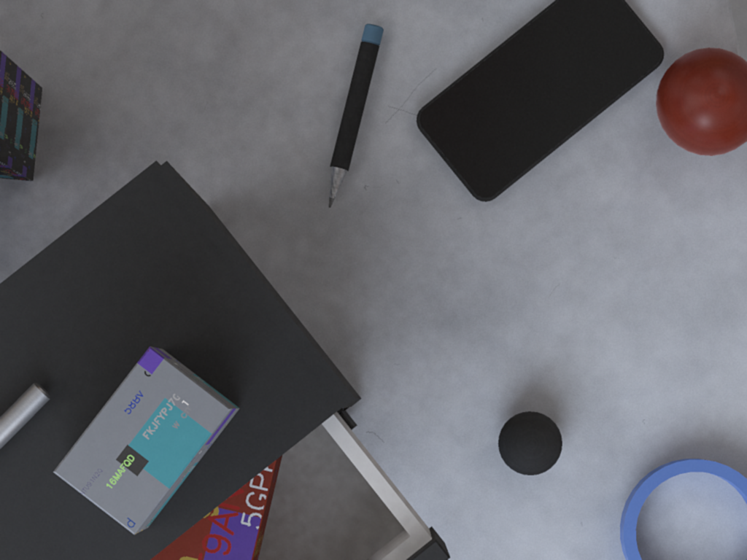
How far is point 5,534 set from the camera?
125.4cm

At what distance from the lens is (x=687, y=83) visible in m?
1.498

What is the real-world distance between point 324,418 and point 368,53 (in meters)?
0.363

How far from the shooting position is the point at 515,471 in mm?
1525

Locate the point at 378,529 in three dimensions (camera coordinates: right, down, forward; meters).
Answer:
(0.003, 0.141, 1.393)

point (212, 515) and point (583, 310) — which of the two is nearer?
point (212, 515)

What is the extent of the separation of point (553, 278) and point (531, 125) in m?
0.098

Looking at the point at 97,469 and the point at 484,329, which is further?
the point at 484,329

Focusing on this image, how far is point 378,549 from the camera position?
1392 mm

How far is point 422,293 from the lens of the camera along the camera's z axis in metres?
1.554

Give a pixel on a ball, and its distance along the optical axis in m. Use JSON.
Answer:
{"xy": [705, 101], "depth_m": 1.492}

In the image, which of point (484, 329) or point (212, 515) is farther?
point (484, 329)

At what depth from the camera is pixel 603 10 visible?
1553 mm

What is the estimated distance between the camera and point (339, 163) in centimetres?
154.6

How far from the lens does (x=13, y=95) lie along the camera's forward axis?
57.15 inches

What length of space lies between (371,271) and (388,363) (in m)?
0.059

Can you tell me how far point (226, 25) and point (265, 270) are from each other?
0.517ft

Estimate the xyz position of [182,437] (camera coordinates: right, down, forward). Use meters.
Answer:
(-0.092, 0.076, 1.186)
